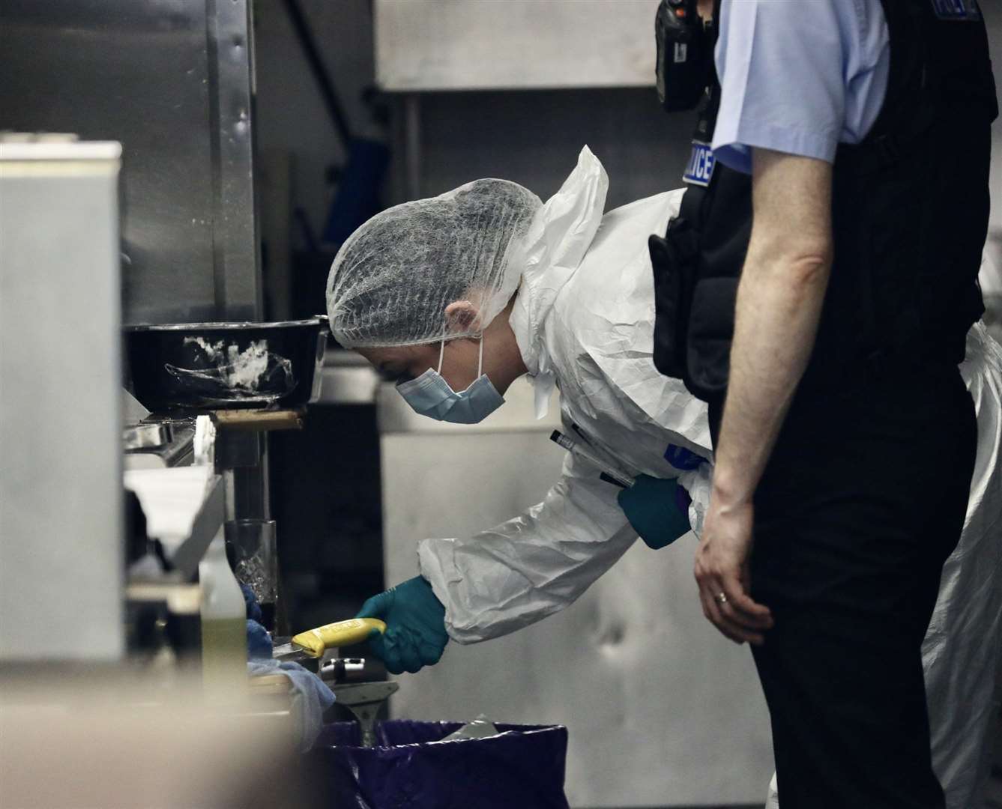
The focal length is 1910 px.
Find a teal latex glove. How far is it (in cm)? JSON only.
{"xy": [407, 626], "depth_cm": 263.7}
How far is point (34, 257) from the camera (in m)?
1.596
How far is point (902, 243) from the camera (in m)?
2.027
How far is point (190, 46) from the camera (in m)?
3.025
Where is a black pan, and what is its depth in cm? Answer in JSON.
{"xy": [225, 363], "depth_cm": 256.8}
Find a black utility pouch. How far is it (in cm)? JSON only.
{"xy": [674, 295], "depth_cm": 214.1}
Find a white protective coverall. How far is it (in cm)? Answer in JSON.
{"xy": [598, 396], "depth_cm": 237.7}
